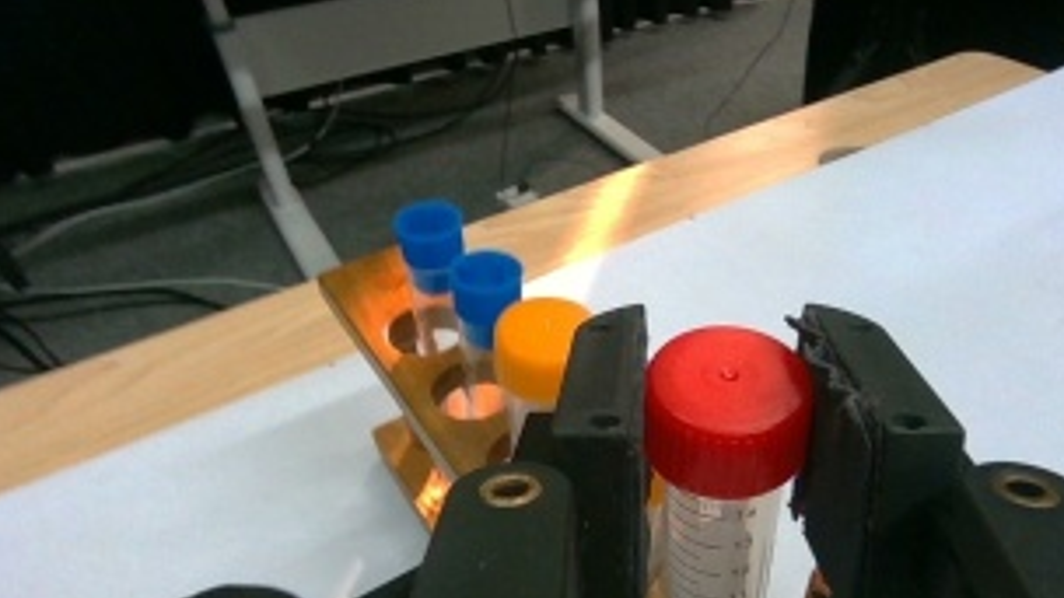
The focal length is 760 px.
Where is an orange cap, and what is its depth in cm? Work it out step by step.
Pixel: (540, 319)
Endpoints: (514, 395), (549, 299)
Size in pixels = √((549 - 514)² + (395 - 299)²) = 102 px
Real size ≈ 2.0 cm
Depth = focal length × real size / size in pixels = 760 × 2.0 / 102 = 14.9 cm
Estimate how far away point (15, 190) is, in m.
1.668
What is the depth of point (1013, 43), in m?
1.237
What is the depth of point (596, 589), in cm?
8.0
